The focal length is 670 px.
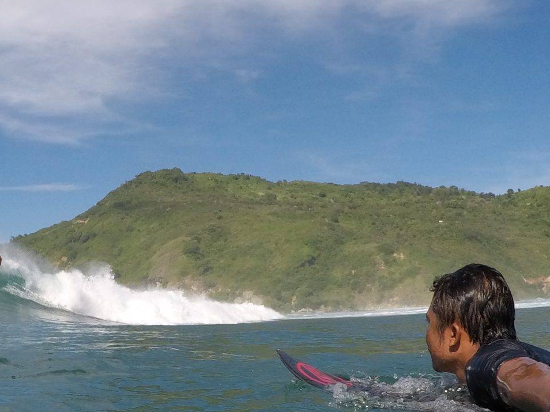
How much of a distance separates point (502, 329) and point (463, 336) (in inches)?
7.7

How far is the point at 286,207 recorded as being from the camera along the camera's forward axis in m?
76.0

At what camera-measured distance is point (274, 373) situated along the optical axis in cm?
763

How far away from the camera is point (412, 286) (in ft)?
156

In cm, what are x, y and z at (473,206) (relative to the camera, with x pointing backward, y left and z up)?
(-6895, -1911, -24)

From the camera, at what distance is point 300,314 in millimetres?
44521

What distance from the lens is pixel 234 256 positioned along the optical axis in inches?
2453

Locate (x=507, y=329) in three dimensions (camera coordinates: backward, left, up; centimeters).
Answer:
(-365, -121, -66)

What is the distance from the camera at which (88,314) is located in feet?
70.6

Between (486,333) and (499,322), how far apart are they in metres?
0.08

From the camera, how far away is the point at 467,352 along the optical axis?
3.70m

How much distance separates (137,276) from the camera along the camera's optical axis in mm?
68470

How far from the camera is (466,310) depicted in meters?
3.65

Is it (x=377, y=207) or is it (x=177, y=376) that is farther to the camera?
(x=377, y=207)

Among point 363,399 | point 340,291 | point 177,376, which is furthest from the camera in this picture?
point 340,291

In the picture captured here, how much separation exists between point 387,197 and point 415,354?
71.9 metres

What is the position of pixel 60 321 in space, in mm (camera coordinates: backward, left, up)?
(-16479, 5499, -2962)

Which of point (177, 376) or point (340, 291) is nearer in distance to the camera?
point (177, 376)

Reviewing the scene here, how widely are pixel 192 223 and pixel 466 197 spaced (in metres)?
30.6

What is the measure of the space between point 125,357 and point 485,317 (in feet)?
21.1

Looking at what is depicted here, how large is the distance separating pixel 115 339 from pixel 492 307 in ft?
31.4

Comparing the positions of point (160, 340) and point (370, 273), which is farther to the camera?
point (370, 273)

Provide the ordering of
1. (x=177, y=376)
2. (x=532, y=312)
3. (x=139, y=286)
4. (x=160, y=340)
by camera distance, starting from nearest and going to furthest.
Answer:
1. (x=177, y=376)
2. (x=160, y=340)
3. (x=532, y=312)
4. (x=139, y=286)
